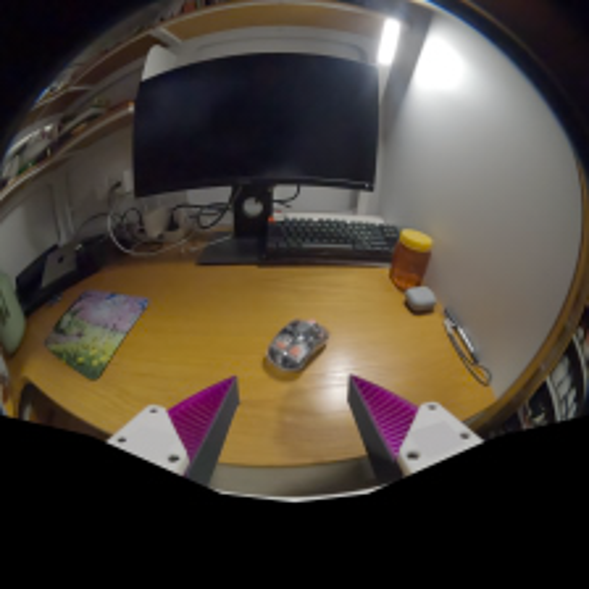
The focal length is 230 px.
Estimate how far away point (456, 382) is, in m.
0.272
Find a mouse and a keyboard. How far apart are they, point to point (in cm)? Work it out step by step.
Mouse: at (298, 343), depth ≈ 29.8 cm
Keyboard: at (351, 243), depth ≈ 51.9 cm
Offset in the image plane ≈ 22.2 cm
Depth offset = 51.9 − 29.8 = 22.1 cm
Straight-line distance = √(offset in the image plane² + depth offset²) = √(22.2² + 22.1²) = 31.3 cm
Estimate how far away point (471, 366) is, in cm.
29.1
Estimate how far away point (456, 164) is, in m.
0.310
